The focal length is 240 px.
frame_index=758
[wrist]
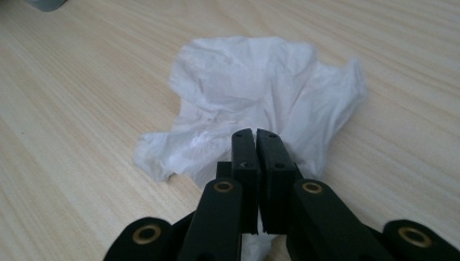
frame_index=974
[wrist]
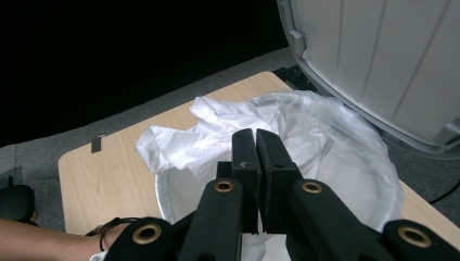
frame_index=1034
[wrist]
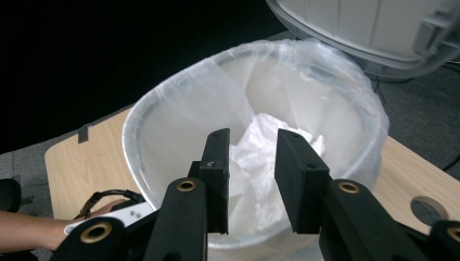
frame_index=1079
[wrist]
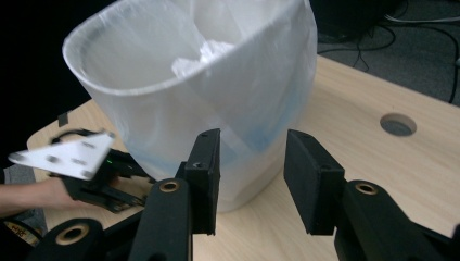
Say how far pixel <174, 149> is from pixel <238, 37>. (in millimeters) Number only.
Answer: 184
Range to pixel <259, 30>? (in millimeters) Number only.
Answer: 162
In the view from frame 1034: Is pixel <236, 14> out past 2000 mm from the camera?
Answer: nope
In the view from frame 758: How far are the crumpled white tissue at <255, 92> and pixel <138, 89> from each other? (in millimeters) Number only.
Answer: 74
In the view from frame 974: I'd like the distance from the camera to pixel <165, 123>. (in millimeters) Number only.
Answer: 596
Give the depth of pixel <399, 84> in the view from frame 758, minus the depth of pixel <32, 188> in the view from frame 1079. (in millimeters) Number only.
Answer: -207
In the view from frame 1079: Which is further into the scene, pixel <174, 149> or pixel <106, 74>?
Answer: pixel <106, 74>
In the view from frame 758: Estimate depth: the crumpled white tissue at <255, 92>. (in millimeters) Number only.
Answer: 113
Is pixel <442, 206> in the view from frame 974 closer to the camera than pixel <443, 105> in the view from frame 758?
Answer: nope
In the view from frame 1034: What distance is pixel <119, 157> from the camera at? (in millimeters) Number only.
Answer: 494
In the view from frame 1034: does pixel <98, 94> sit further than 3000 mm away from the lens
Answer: nope
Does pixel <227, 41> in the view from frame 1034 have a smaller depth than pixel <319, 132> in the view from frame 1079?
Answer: nope
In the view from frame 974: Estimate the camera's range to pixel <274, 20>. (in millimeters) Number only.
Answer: 1489
